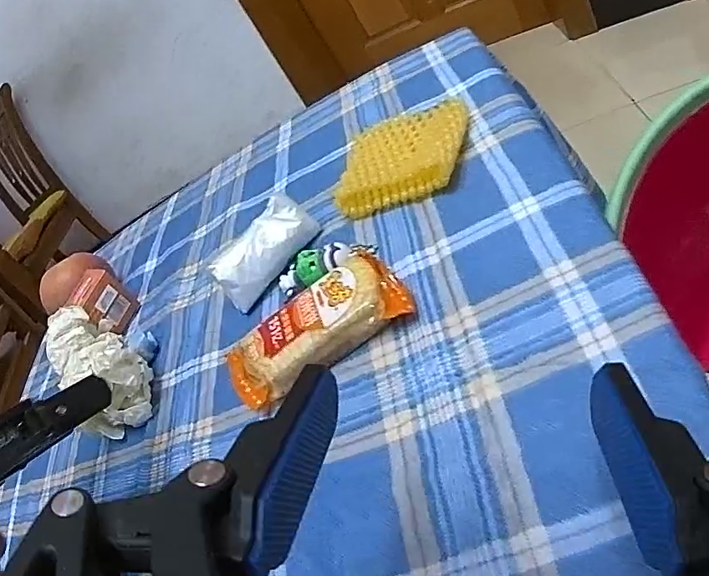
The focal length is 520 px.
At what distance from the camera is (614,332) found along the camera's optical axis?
0.171 m

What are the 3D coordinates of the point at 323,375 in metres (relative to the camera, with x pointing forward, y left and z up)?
(0.119, 0.007, -0.020)

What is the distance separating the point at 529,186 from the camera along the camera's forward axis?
0.796 ft

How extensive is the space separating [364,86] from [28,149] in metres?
1.747

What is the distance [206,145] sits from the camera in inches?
68.95

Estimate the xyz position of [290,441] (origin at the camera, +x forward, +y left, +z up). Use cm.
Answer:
(9.7, 1.3, -3.0)

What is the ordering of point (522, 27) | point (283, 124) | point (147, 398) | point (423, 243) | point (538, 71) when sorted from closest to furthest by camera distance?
point (423, 243) → point (147, 398) → point (283, 124) → point (538, 71) → point (522, 27)

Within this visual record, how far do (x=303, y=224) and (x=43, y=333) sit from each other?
3.630ft

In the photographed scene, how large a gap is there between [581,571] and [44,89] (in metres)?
2.059

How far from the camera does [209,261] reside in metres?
0.381

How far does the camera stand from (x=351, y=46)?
5.551 ft

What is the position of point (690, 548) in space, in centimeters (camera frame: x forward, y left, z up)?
(5.8, -4.8, -4.1)

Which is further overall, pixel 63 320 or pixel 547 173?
pixel 63 320

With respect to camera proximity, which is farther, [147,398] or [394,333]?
[147,398]

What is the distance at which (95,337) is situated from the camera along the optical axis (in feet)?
1.132

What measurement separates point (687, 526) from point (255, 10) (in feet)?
5.392

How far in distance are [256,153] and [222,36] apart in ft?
4.055

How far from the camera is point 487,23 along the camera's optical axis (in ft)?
5.189

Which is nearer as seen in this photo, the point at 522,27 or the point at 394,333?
the point at 394,333

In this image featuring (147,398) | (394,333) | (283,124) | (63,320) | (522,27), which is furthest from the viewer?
(522,27)

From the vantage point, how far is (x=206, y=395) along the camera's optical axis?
0.283 m

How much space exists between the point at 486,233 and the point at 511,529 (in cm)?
14.0

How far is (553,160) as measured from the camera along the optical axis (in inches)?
9.64
